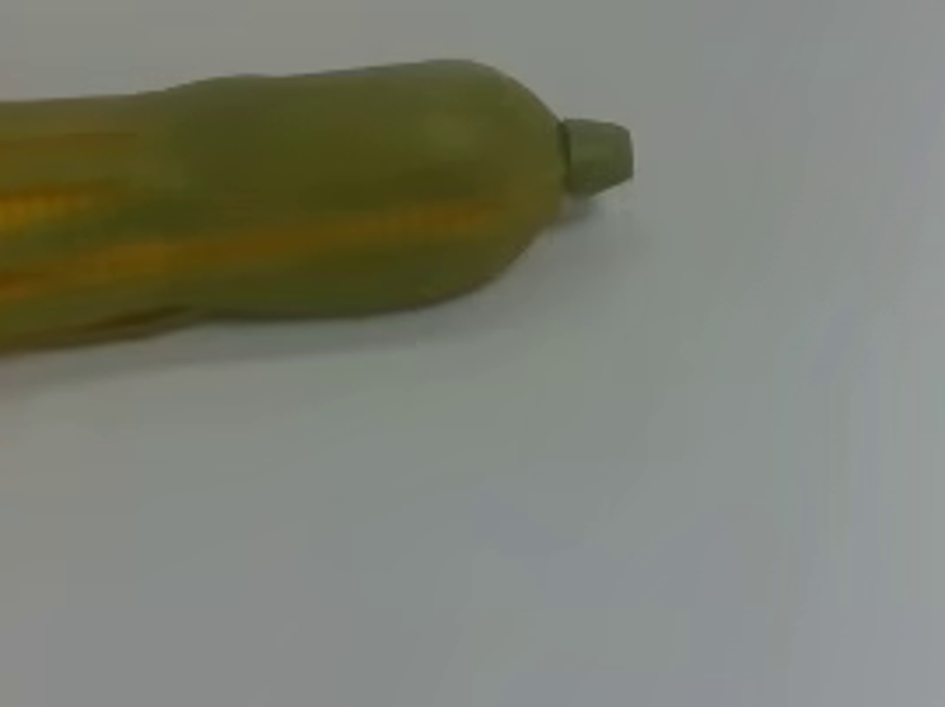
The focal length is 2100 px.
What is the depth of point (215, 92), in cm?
42.6
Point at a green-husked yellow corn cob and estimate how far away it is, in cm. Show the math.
Location: (103, 204)
Edges: (109, 94), (125, 335)
Size in the image = √((125 - 109)² + (335 - 94)²) = 242 px
Real size ≈ 5.0 cm
Depth = focal length × real size / size in the image = 2100 × 5.0 / 242 = 43.4 cm
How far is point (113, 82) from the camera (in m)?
0.484
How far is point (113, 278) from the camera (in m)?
0.420
